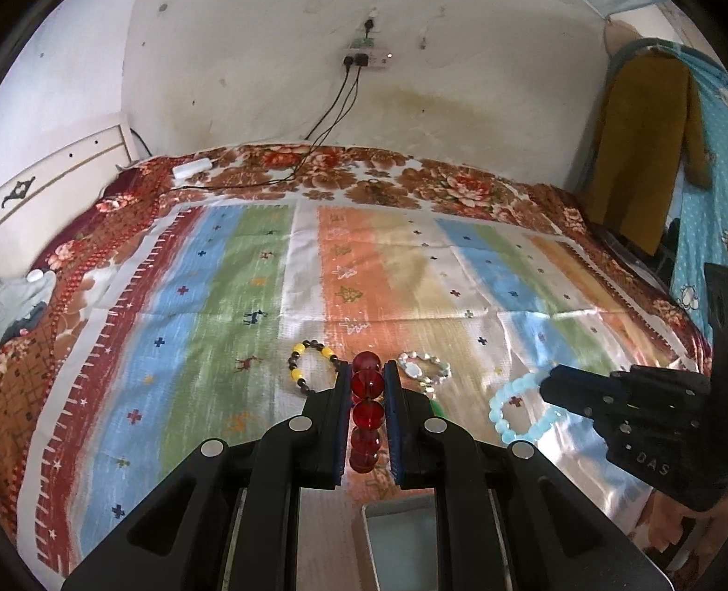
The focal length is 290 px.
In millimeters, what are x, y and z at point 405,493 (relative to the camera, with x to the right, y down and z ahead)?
(40, 190, 225)

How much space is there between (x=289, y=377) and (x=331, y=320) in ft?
0.374

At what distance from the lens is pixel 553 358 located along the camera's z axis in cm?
39.7

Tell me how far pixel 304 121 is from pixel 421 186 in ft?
1.594

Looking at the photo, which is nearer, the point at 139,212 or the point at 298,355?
the point at 298,355

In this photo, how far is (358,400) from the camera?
0.361 ft

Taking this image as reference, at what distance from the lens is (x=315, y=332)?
378 millimetres

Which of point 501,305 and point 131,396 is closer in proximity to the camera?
point 131,396

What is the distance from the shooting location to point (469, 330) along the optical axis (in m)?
0.420

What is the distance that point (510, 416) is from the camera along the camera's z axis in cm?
30.2

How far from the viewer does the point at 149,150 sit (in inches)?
31.80

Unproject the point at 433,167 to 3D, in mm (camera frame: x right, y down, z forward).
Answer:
(259, -485, 978)

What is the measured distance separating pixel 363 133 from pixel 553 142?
2.946 feet

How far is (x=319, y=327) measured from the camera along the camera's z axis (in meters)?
0.386

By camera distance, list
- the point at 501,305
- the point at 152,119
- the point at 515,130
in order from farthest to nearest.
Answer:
1. the point at 515,130
2. the point at 152,119
3. the point at 501,305

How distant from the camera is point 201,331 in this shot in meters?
0.338

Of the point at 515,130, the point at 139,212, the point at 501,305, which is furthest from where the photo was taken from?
the point at 515,130

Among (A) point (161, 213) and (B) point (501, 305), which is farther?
(A) point (161, 213)

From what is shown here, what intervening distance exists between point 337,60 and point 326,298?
88.0 centimetres

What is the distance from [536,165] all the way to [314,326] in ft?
4.209

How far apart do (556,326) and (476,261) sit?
0.231 metres

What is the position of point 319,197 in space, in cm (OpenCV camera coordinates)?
(-12.4, -27.2, 75.3)

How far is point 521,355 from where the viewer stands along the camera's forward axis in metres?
0.393
